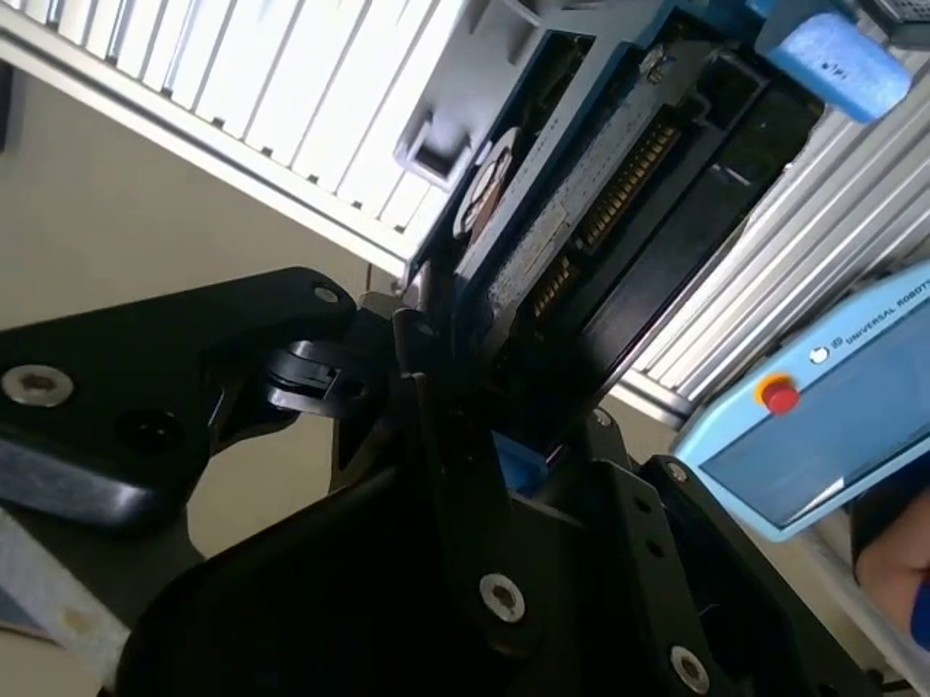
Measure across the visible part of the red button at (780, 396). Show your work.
Real span ≈ 3.1 cm
Opposite edges: (768, 384), (793, 409)
Apparent span = √((793 - 768)² + (409 - 384)²) = 35 px
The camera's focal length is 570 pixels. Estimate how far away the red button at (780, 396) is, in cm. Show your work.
Depth = focal length · real span / apparent span = 570 · 3.1 / 35 = 50.5 cm
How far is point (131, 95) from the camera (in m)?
0.429
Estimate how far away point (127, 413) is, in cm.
6.5
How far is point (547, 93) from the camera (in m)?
0.158
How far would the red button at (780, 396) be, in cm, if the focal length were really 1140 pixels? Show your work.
Depth = focal length · real span / apparent span = 1140 · 3.1 / 35 = 101.0 cm
